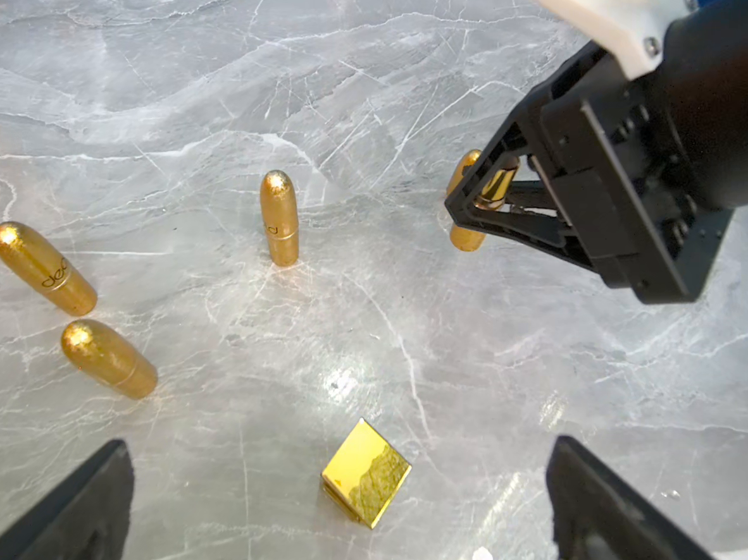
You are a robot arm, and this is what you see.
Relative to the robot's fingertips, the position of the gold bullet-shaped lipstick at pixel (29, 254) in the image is higher.
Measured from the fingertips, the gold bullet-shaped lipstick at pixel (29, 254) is 176 mm away.
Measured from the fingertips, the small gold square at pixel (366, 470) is 57 mm away.
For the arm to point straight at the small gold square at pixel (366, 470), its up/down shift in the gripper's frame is 48 mm down.
